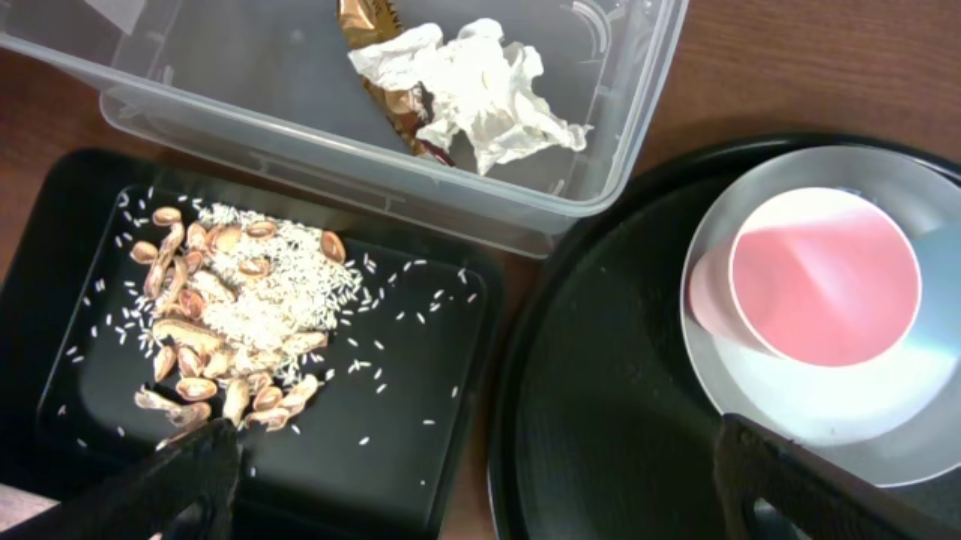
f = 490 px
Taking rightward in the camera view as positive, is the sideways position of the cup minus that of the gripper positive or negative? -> positive
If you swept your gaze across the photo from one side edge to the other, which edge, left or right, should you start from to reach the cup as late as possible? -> left
